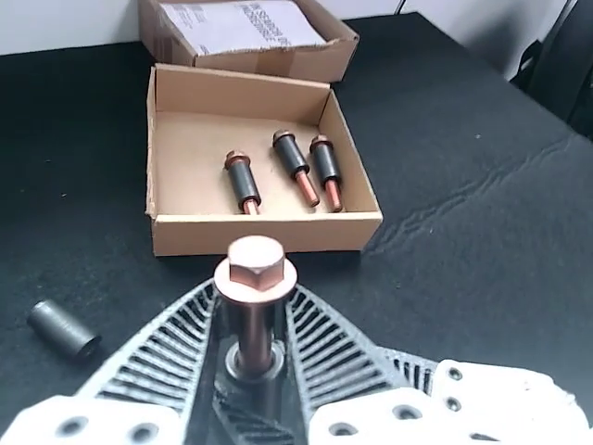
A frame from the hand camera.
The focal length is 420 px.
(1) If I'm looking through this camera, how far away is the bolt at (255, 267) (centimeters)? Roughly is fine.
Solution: About 11 centimetres
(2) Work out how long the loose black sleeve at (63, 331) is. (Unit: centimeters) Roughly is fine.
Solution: About 4 centimetres
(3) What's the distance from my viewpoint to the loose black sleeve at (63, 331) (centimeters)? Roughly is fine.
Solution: About 22 centimetres
